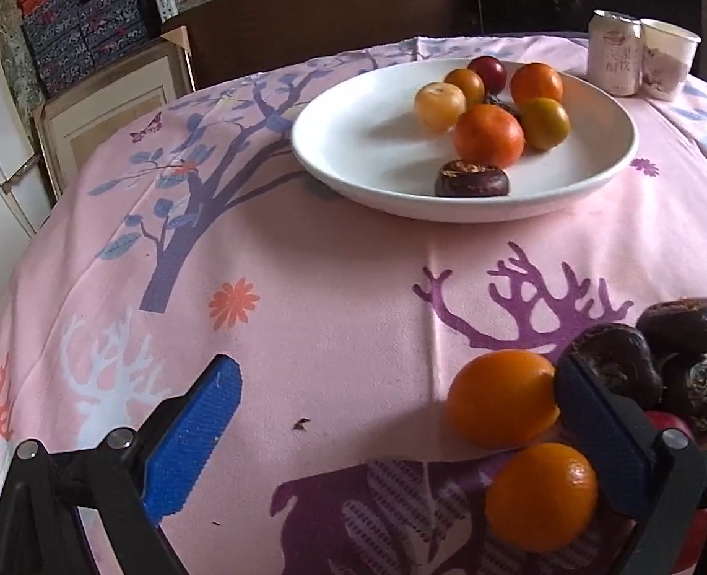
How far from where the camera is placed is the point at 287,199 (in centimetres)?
25.6

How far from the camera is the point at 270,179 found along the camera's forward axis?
0.279 meters

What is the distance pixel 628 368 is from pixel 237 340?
0.175 meters

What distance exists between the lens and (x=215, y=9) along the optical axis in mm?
838

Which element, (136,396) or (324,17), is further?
(324,17)

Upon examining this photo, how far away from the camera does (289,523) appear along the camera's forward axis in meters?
0.125

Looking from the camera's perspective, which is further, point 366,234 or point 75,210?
point 75,210

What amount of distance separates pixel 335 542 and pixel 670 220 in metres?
0.254

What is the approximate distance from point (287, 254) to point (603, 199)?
0.203 metres

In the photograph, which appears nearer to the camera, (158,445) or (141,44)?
(158,445)

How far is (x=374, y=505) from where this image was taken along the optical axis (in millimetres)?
125

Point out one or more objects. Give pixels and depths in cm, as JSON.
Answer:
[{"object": "drink can", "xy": [615, 53], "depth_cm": 26.5}, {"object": "white plate", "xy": [351, 137], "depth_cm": 28.7}]

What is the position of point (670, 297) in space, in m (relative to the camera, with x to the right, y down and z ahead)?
(0.162, 0.009, 0.147)

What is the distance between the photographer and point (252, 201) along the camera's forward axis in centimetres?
26.5

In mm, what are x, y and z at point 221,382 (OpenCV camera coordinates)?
(-39, 28, 105)

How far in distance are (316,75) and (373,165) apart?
257 millimetres

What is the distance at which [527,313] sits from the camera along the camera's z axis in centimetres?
16.4

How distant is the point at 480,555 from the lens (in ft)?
0.340
